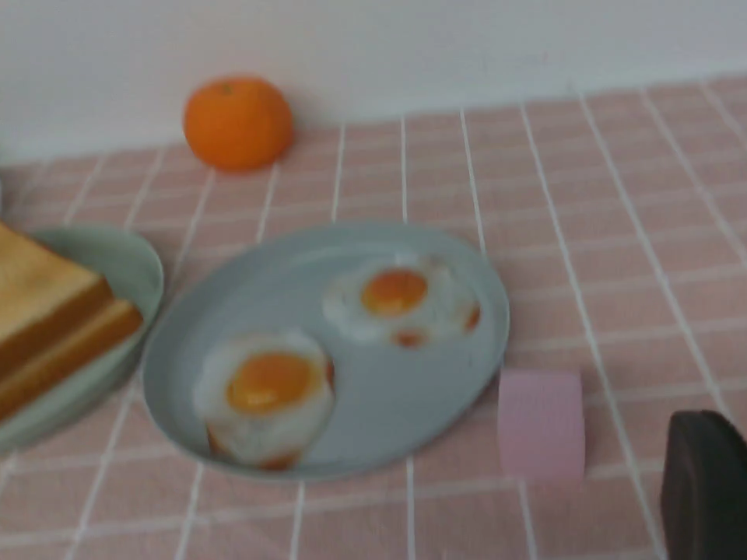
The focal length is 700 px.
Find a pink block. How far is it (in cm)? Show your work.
Pixel: (542, 428)
Opposite edges: (541, 372), (541, 477)
Apparent size = 477 - 372 = 105 px
Real size ~ 4.4 cm
Depth = focal length * real size / apparent size = 700 * 4.4 / 105 = 29.3 cm
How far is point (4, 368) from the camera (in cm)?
35.2
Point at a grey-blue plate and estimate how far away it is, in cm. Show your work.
Pixel: (407, 391)
Opposite edges: (149, 408), (506, 296)
Apparent size = sqrt((506 - 149)**2 + (408 - 296)**2) = 374 px
Real size ~ 18.4 cm
Depth = focal length * real size / apparent size = 700 * 18.4 / 374 = 34.4 cm
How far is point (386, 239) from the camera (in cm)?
42.7
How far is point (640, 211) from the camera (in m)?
0.442
